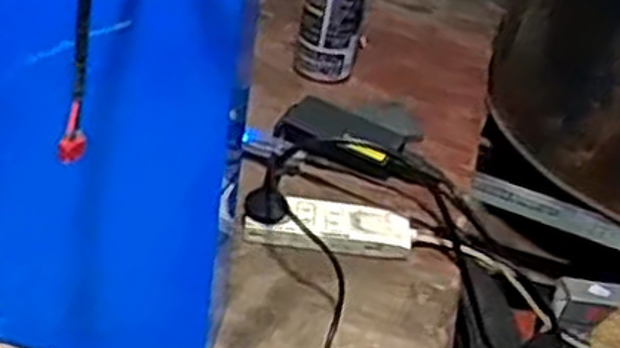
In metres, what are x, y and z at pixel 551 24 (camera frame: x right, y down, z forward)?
(0.303, -0.188, 1.194)

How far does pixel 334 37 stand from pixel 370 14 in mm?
179

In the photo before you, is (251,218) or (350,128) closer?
(251,218)

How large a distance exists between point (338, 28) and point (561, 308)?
45.5 centimetres

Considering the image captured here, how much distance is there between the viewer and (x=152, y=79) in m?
0.587

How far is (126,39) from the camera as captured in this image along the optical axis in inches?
22.05

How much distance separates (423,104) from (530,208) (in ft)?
0.865

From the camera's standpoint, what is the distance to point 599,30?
3.755ft

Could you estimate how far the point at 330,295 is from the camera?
30.50 inches

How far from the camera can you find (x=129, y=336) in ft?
2.473

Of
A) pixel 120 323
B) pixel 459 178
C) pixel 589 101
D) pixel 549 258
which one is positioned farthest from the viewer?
pixel 549 258

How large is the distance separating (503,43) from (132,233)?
0.692 m

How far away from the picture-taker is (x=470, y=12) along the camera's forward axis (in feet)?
4.172

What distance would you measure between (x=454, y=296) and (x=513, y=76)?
505 millimetres

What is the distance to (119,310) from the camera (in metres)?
0.735

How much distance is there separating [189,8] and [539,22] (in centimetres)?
76.5

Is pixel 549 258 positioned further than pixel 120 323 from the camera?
Yes

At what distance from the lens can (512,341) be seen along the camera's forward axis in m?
1.210

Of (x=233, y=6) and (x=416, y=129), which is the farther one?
(x=416, y=129)

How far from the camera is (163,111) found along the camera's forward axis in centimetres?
61.2

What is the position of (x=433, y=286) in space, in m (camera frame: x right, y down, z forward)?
(0.106, 0.096, 0.812)

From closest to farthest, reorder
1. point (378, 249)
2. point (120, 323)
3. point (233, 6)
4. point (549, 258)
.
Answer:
point (233, 6) < point (120, 323) < point (378, 249) < point (549, 258)

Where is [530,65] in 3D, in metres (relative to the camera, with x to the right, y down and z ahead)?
(0.285, -0.140, 1.230)
